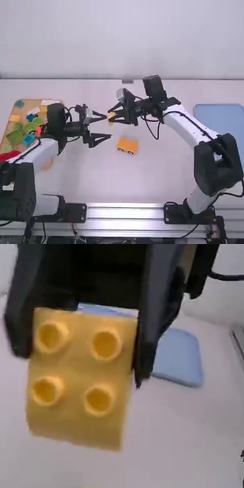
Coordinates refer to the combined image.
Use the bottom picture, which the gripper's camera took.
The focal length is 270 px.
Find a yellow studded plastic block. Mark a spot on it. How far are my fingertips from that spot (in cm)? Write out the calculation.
Where the fingertips would meet: pixel (113, 472), depth ≈ 9.5 cm
Yellow studded plastic block: pixel (79, 387), depth ≈ 7.6 cm
Forward = object depth - fingertip depth = 7.6 - 9.5 = -1.9 cm
Right of the fingertips ≈ -1.0 cm
Down from the fingertips ≈ -3.1 cm
Total distance = sqrt(forward^2 + right^2 + down^2) = sqrt((-1.9)^2 + (-1.0)^2 + (-3.1)^2) = 3.8 cm
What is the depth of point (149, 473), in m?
0.36
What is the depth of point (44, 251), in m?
0.08
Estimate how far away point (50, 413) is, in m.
0.08
